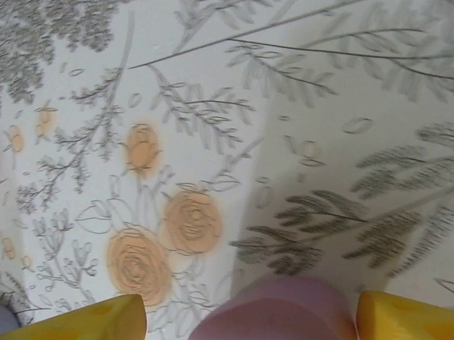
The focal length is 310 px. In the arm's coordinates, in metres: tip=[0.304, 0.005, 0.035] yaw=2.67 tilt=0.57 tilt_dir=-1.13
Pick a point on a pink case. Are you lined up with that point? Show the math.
Pink case: at (287, 329)
Going straight down, the gripper lands at: (251, 308)
Gap right in the image ≈ 0.012 m
Gap up in the image ≈ -0.002 m
Image right, in the arm's axes = (cos(yaw), sin(yaw)) = (cos(2.67), sin(2.67)) = (-0.891, 0.454)
Image up, in the arm's axes = (-sin(yaw), cos(yaw)) = (-0.454, -0.891)
Move = gap right × image right + gap up × image up = 0.012 × (-0.891, 0.454) + (-0.002) × (-0.454, -0.891) = (-0.010, 0.007) m
New position = tip + move = (0.304, 0.005) + (-0.010, 0.007) = (0.294, 0.012) m
Length of the move = √((-0.010)² + 0.007²) = 0.012 m
Lined up (within 0.02 m)? 0.012 < 0.02, so yes
